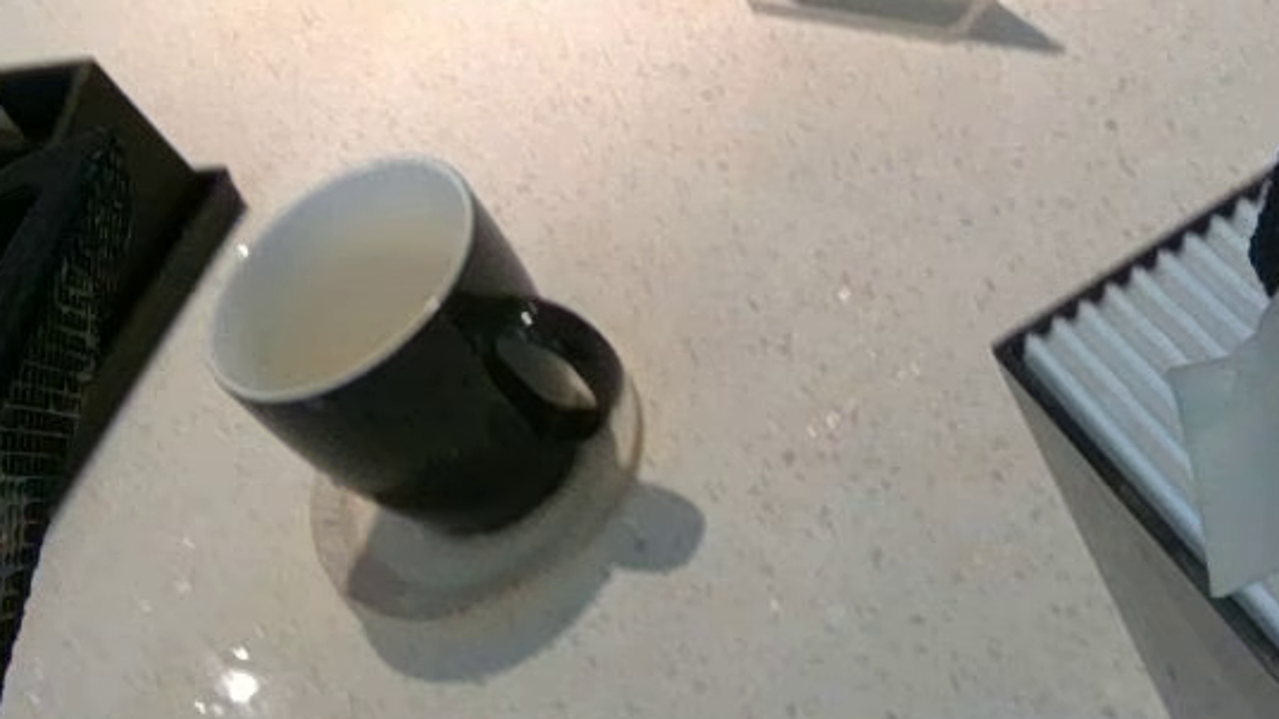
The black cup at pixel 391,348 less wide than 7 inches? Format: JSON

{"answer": true}

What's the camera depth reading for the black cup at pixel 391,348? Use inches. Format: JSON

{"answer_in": 16.2}

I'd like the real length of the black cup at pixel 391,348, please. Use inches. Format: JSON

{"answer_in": 4.7}

